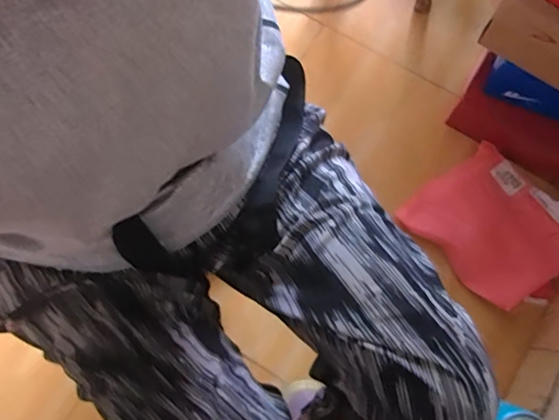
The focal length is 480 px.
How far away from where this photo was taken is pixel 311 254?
43.2 centimetres

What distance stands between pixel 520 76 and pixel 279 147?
47.4 cm

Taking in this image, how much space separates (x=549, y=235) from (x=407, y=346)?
1.871 ft

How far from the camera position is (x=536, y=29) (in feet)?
1.92

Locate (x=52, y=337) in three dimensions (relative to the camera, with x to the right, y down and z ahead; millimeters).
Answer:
(-189, 107, 423)

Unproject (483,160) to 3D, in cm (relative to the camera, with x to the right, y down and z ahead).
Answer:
(37.3, -9.1, 85.7)

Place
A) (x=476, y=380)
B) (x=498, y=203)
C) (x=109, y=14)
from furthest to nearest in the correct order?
(x=498, y=203), (x=476, y=380), (x=109, y=14)

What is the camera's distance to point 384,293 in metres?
0.39

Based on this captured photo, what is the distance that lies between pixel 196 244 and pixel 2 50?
266 millimetres

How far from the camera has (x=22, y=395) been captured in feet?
2.80

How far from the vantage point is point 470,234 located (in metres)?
0.81

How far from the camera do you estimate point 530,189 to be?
2.730ft

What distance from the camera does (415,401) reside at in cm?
35.8

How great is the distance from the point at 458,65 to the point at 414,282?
65.7 cm

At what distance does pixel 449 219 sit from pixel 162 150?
65.1cm

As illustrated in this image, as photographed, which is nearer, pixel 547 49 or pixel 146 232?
pixel 146 232

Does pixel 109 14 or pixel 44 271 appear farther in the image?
pixel 44 271

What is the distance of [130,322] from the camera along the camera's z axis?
0.42 meters

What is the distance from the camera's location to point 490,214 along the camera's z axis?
0.83 meters

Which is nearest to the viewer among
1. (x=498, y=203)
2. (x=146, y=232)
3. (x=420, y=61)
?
(x=146, y=232)

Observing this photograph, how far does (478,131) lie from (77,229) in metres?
0.73

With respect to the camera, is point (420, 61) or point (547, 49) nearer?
point (547, 49)

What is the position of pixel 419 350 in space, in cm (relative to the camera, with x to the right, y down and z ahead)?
(10.8, 10.7, 36.3)
